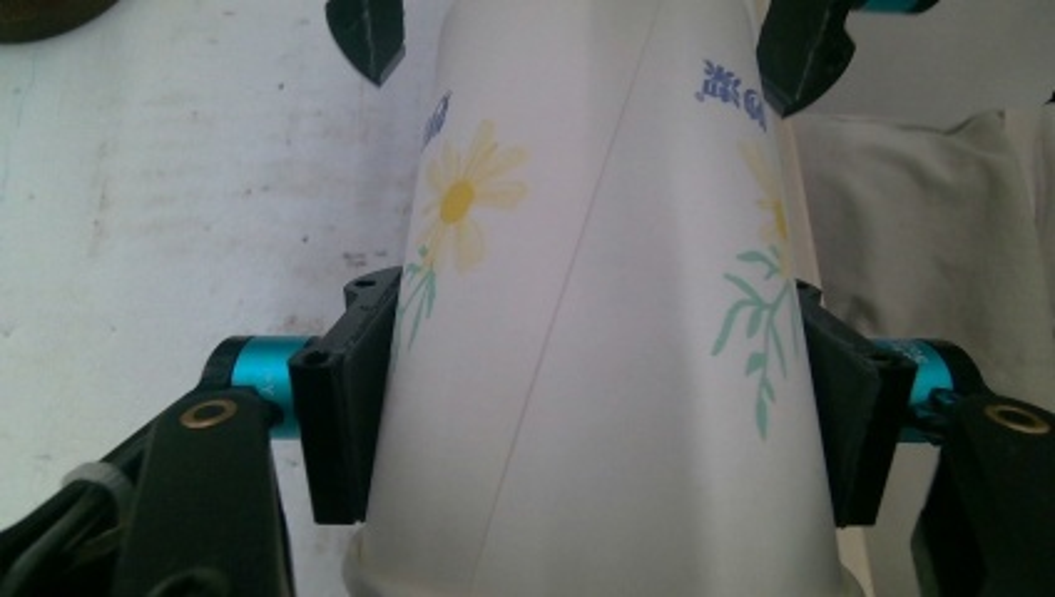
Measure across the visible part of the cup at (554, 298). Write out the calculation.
Actual size ≈ 5.8 cm
Edge pixels: (399, 298), (797, 298)
Apparent size = 797 − 399 = 398 px
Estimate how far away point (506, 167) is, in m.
0.074
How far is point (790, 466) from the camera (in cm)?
6.7
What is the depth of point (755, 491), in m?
0.064
